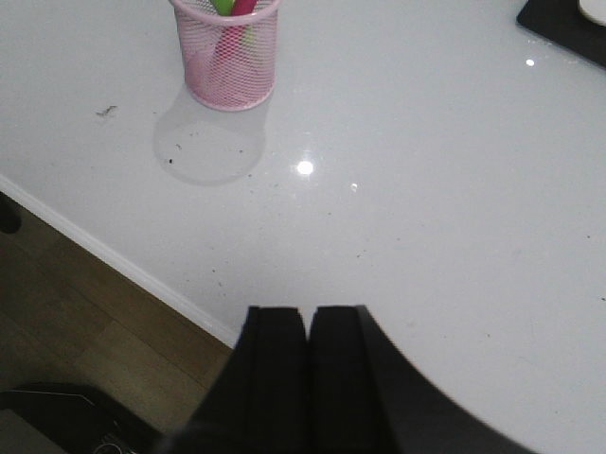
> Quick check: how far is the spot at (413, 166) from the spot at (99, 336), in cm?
~82.3 cm.
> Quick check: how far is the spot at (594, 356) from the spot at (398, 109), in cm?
~25.1 cm.
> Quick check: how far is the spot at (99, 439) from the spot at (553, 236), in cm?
~78.7 cm.
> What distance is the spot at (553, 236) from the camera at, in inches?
~15.1 in.
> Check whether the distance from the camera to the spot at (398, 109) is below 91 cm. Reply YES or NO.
YES.
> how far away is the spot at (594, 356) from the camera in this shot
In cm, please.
~34.0 cm.
